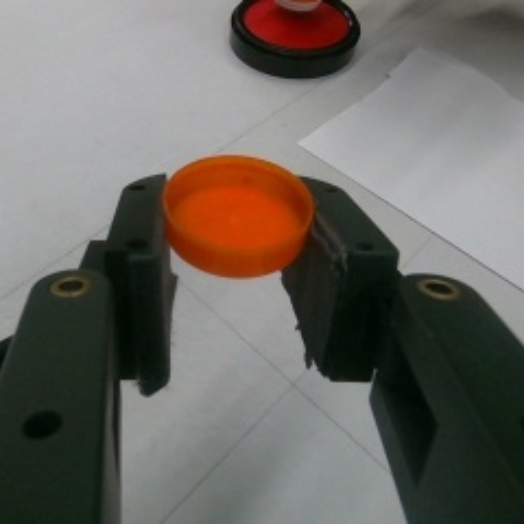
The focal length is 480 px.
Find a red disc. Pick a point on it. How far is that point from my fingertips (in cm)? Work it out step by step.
Where the fingertips would meet: pixel (217, 241), depth: about 10.8 cm
Red disc: pixel (313, 29), depth: about 24.9 cm
Ahead = object depth - fingertip depth = 24.9 - 10.8 = 14.1 cm
Right of the fingertips: about 5.7 cm
Down from the fingertips: about -11.8 cm
Total distance = sqrt(ahead^2 + right^2 + down^2) = sqrt(14.1^2 + 5.7^2 + (-11.8)^2) = 19.2 cm
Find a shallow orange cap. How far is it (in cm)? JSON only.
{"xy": [239, 206], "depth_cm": 10.7}
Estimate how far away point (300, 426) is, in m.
0.146
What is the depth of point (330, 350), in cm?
9.1
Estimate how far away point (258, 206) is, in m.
0.107
